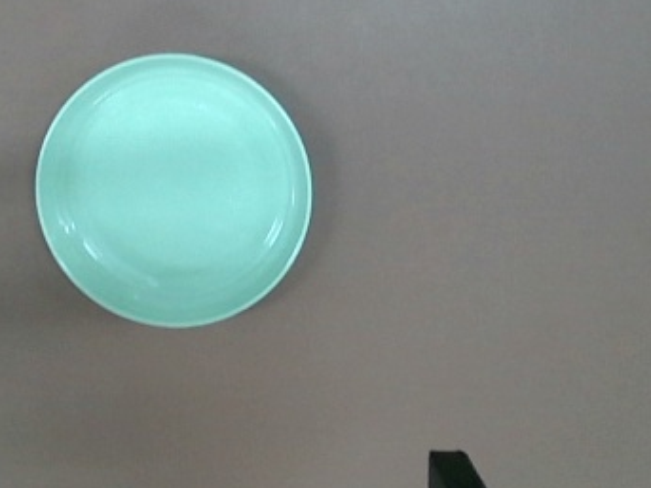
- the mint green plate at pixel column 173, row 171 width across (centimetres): 19.6
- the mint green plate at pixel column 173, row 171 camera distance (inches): 21.5
